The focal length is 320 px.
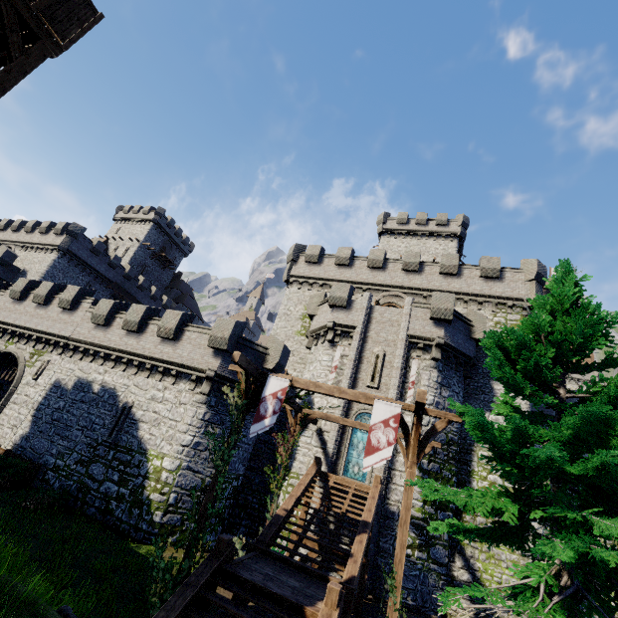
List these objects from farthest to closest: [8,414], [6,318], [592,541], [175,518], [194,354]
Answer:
[6,318] → [8,414] → [194,354] → [175,518] → [592,541]

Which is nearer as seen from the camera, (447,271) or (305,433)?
(305,433)

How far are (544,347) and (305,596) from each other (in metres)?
8.45

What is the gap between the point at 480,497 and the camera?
6433 mm

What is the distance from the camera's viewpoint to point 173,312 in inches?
806

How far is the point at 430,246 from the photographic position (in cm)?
4116

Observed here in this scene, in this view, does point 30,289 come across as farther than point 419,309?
Yes

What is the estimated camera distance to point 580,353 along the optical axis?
737 centimetres

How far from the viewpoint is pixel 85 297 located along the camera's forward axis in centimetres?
2418

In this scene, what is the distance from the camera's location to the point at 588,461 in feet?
17.9

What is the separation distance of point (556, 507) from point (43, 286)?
32.5m

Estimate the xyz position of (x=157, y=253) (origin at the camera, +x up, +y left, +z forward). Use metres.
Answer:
(10.32, 27.92, 59.17)

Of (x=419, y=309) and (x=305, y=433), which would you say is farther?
(x=419, y=309)

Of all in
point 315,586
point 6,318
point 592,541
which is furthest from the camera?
point 6,318

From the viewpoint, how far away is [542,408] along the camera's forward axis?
87.8 feet

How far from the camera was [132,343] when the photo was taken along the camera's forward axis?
68.0ft

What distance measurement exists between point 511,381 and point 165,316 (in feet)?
62.9

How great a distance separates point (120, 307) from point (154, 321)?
3.83m

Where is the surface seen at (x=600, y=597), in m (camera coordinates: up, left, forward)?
(-4.75, -4.81, 5.20)

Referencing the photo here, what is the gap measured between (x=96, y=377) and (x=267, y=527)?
628 inches

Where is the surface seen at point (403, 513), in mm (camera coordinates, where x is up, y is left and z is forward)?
(-5489, -2553, 8541)

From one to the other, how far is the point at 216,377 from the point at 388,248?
31.5 metres

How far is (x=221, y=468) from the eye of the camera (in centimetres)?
1029
